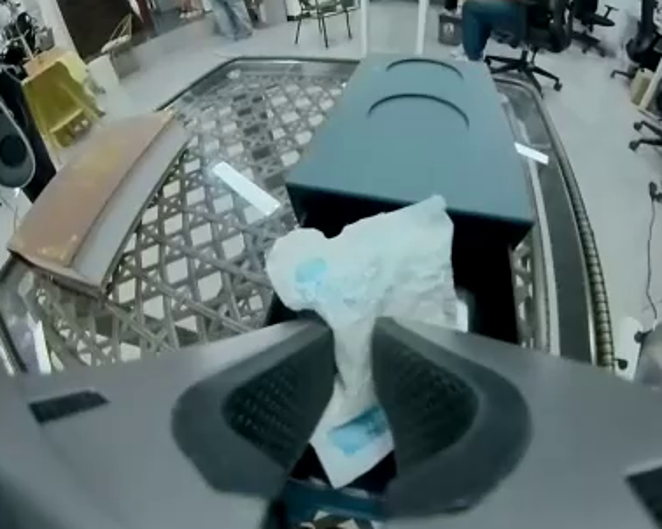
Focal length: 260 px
Q1. Find the distance between the spot at pixel (387,211) and the box at (422,128). Give it in cm. Tell me briefly.
A1. Roughly 7.8 cm in a straight line.

Q2. Is the spot at pixel (552,95) or is the spot at pixel (172,221) the farther one from the camera? Tell me briefly.
A2. My answer is the spot at pixel (552,95).

Q3. For this image, determine the depth of the spot at pixel (197,63). Give it in cm. Tell me briefly.
A3. Around 215.4 cm.

Q4. What's the depth to the box at (422,128), in cm? Tell me briefly.
A4. 16.5 cm from the camera.

Q5. Is the spot at pixel (387,211) at less than 20 cm from the camera?
A5. yes

Q6. How far is the spot at pixel (522,100) from me, looking through this camera, in cm? Tell me briefly.
A6. Roughly 27.9 cm.

Q7. checking depth order, the spot at pixel (239,70) or the spot at pixel (296,25) nearer the camera? Tell me briefly.
A7. The spot at pixel (239,70) is closer to the camera.

Q8. Measure the straight-line distance from the spot at pixel (239,70) to the spot at pixel (522,100). Give it in cm. Tell me briefly.
A8. 52.4 cm

